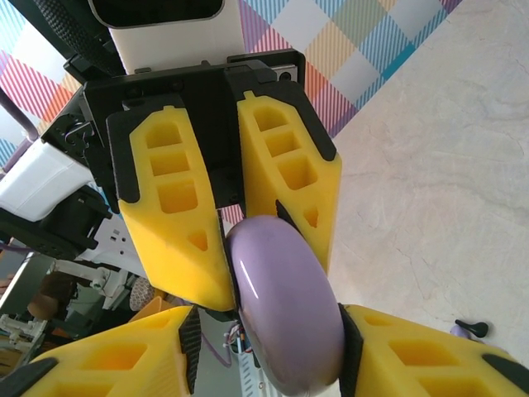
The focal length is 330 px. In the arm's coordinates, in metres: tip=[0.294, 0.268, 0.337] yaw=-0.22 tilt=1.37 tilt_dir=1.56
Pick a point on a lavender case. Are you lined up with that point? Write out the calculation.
Lavender case: pixel (285, 306)
Where the gripper would land if lowered vertically: (265, 322)
Gap right in the picture: about 0.020 m
Gap up in the picture: about -0.009 m (measured in the arm's xy plane; from this camera angle, the point appears above the landing spot)
Picture right, in the arm's axes = (cos(yaw), sin(yaw)) = (cos(-0.22), sin(-0.22)) = (0.976, -0.218)
Picture up, in the arm's axes = (-sin(yaw), cos(yaw)) = (0.218, 0.976)
Move = gap right * picture right + gap up * picture up = 0.020 * (0.976, -0.218) + (-0.009) * (0.218, 0.976) = (0.018, -0.013) m
New position = tip + move = (0.294, 0.268) + (0.018, -0.013) = (0.312, 0.255) m
Length of the move = sqrt(0.018^2 + (-0.013)^2) = 0.022 m
Lined up (within 0.02 m)? 0.022 >= 0.02, so no
